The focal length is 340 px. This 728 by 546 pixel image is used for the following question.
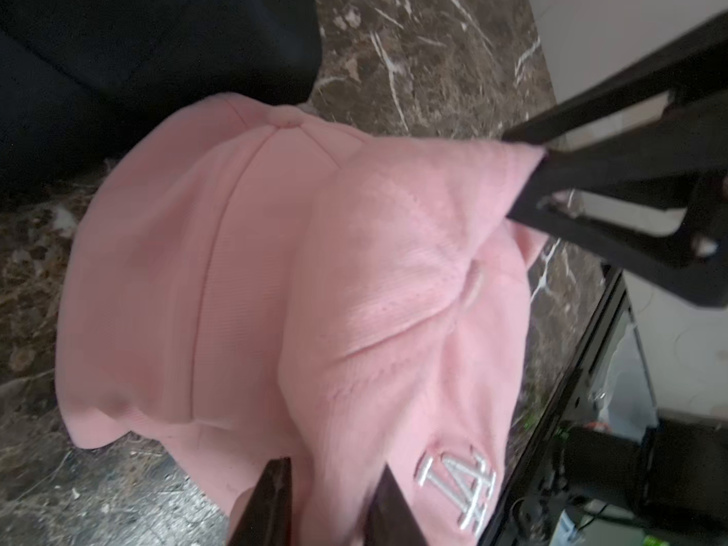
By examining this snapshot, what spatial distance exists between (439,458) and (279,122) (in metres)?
0.134

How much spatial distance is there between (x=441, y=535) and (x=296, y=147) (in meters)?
0.139

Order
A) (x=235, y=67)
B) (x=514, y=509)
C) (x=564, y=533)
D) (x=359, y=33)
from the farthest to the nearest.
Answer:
(x=564, y=533) > (x=514, y=509) > (x=359, y=33) > (x=235, y=67)

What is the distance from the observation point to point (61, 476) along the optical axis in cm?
12.5

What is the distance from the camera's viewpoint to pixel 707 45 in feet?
0.428

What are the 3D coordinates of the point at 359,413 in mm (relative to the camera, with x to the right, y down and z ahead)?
(-1, 28, 74)

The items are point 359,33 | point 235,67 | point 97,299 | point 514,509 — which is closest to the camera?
point 97,299

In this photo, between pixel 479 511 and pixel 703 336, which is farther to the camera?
pixel 703 336

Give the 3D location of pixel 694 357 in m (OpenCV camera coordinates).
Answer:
(0.495, 0.120, 0.582)

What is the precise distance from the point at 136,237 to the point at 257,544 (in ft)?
0.322

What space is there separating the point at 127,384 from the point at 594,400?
512 millimetres

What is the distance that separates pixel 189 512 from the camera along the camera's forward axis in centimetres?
15.5

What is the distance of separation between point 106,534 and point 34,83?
0.171 meters

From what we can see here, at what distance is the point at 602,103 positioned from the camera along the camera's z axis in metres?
0.146

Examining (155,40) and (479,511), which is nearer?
(155,40)

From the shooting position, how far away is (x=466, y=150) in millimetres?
97

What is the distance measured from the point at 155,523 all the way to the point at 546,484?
362mm

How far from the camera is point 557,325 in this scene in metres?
0.427

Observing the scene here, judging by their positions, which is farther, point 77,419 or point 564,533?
point 564,533

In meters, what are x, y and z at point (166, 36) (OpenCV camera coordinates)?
(-0.070, -0.078, 0.115)

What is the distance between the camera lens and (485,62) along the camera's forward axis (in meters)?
0.362

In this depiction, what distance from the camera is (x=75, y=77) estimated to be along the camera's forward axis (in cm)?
11.7

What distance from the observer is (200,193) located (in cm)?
11.0
